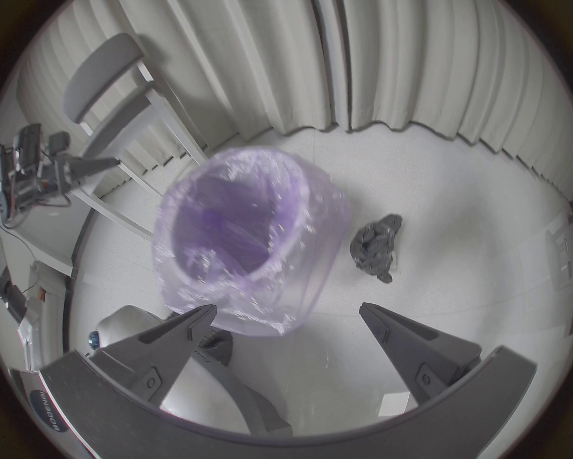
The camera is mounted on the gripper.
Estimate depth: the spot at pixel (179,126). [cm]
31.0 centimeters.
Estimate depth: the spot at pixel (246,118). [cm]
61.2 centimeters.
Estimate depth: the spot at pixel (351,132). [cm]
57.3 centimeters.
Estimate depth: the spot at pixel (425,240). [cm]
32.0 centimeters.
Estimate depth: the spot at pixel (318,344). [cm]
28.8 centimeters.
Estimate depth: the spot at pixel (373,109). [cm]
49.0 centimeters.
